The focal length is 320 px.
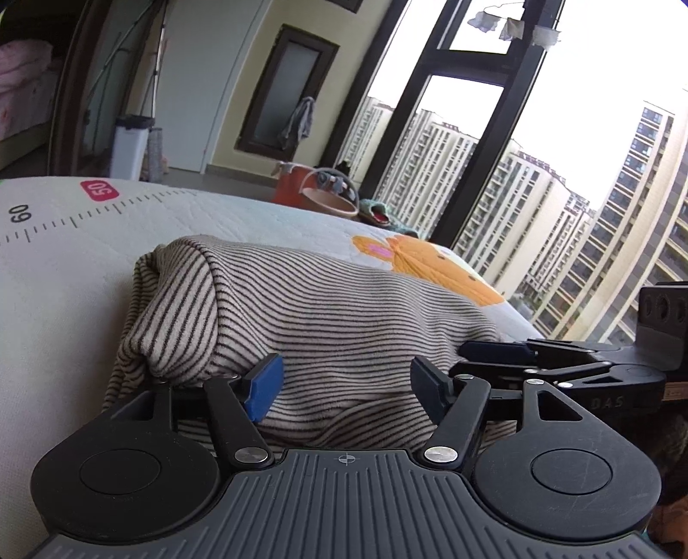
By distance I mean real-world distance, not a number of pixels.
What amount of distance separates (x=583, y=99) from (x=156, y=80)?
7.154 feet

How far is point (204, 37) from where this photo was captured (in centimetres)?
145.2

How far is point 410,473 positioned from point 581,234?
1131mm

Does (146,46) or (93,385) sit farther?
(146,46)

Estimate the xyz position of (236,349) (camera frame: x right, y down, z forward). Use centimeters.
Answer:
(-4.8, 2.8, 13.2)

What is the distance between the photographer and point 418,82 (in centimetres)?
149.5

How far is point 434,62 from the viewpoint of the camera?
137.3 cm

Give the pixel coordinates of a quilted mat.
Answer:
(65, 275)

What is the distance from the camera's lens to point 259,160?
216.6cm

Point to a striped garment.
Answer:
(327, 310)

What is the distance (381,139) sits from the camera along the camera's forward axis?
68.13 inches

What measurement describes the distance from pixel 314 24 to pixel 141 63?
1203 mm

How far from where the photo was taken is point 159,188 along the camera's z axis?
1.066ft

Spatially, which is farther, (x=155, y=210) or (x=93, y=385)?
(x=155, y=210)

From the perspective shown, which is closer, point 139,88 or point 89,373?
point 89,373

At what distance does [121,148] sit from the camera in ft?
3.99

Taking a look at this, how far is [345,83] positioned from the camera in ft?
6.67

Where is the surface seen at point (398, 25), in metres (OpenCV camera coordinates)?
(0.379, -1.896, 1.758)

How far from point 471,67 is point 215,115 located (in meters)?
1.61
